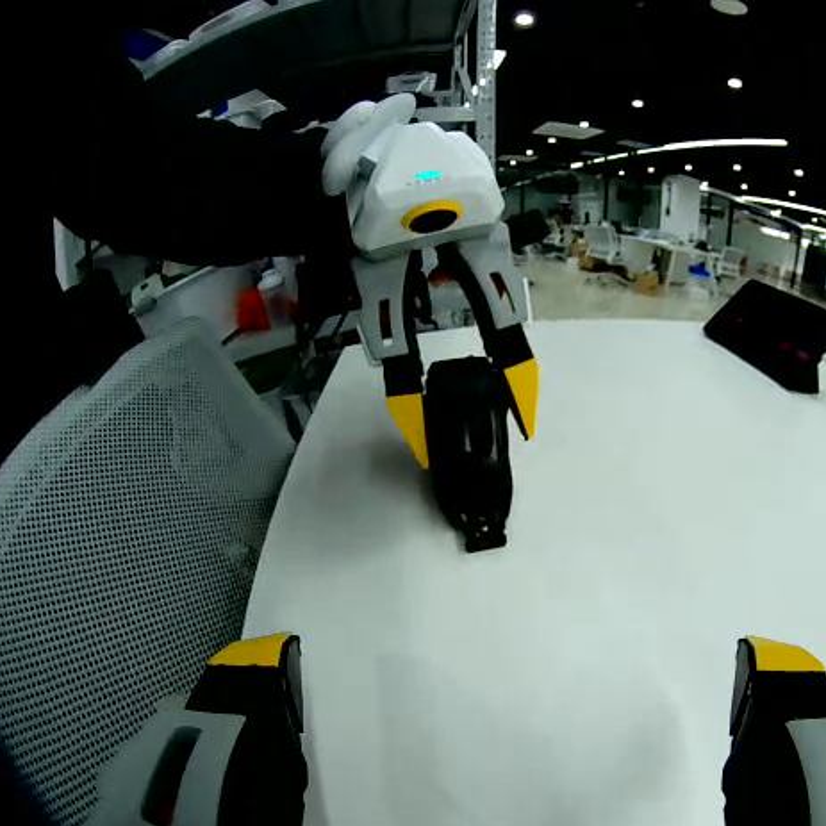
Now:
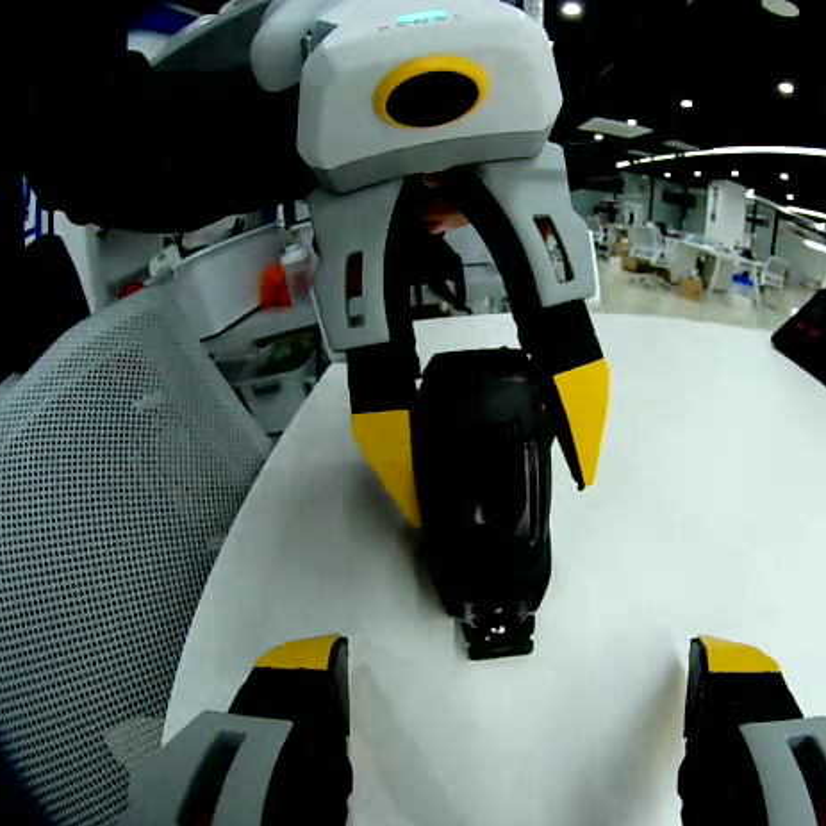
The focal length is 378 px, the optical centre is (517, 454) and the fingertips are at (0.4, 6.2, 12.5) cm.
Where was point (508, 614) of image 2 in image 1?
[488, 520]
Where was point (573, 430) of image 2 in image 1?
[518, 402]
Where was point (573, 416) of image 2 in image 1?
[517, 394]
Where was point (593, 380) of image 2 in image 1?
[528, 372]
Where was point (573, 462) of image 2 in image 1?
[520, 422]
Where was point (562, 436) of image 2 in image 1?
[512, 406]
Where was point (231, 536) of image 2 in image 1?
[275, 505]
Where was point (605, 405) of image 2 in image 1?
[536, 386]
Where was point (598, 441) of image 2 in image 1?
[534, 408]
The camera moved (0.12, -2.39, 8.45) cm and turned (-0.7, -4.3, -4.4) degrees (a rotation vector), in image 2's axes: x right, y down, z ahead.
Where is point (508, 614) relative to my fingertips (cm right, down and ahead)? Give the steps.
Match in image 1: (488, 520)
Lens distortion: too large to triangulate
Depth ≈ 12.5 cm
Right of the camera ≈ -0.3 cm
Down from the camera ≈ 5.6 cm
Offset = (right, down, depth) - fingertips = (-0.3, 5.6, 12.5) - (0.4, 6.2, 12.5) = (-0.7, -0.6, 0.0) cm
Is that point where the fingertips would close? yes
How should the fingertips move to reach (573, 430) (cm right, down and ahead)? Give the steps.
Match in image 1: (518, 402)
Lens distortion: small
Without the rotation = (518, 402) rotated by (0.7, 4.3, 4.4) degrees = (551, 398)
Disparity in y = 398 - 430 = -32 px
Pixels from centre = 398 - 454 = -56 px
Depth = (focal length × move down - pixels from centre × move ahead) / disparity = (378 × (-2.39) - (-56) × 8.45) / (-32) = (-903.42 - (-473.2)) / (-32) = -430.22 / (-32) = 13.4 cm
Right of the camera = (x - centre x) × depth / focal length = (573 - 517) × 13.4 / 378 = 2.0 cm
Down from the camera = (y - centre y) × depth / focal length = (430 - 454) × 13.4 / 378 = -0.9 cm
Offset = (right, down, depth) - fingertips = (2.0, -0.9, 13.4) - (0.4, 6.2, 12.5) = (1.6, -7.1, 0.9) cm
Is that point where the fingertips would close? no
